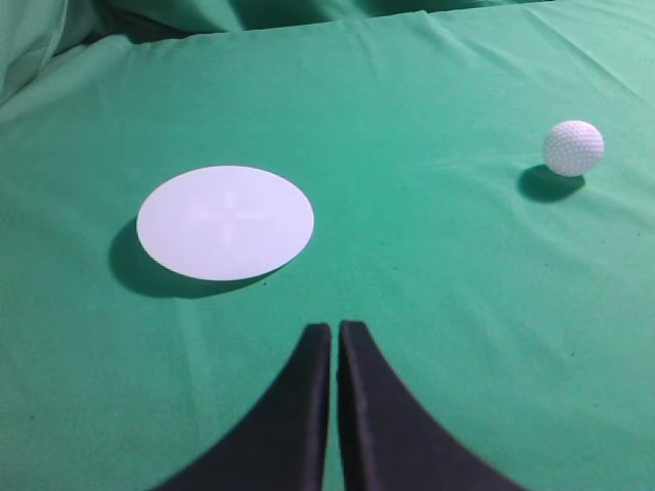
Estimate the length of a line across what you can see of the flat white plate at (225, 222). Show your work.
True size ~ 11.8 cm
Edge pixels: (136, 223), (313, 223)
Size in pixels = 313 - 136 = 177 px
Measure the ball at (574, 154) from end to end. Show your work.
True size ~ 3.9 cm
Edge pixels: (574, 120), (574, 176)
Size in pixels = 176 - 120 = 56 px
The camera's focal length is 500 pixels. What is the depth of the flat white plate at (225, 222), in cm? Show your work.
Distance from the camera = focal length * true size / size in pixels = 500 * 11.8 / 177 = 33.3 cm
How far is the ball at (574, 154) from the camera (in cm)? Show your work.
Distance from the camera = focal length * true size / size in pixels = 500 * 3.9 / 56 = 34.8 cm
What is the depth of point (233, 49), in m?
0.617
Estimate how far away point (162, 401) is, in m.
0.251
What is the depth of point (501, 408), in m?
0.238
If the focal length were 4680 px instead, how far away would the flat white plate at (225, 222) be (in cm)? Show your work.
Distance from the camera = focal length * true size / size in pixels = 4680 * 11.8 / 177 = 312.0 cm
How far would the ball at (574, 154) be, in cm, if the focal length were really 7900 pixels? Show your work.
Distance from the camera = focal length * true size / size in pixels = 7900 * 3.9 / 56 = 550.2 cm
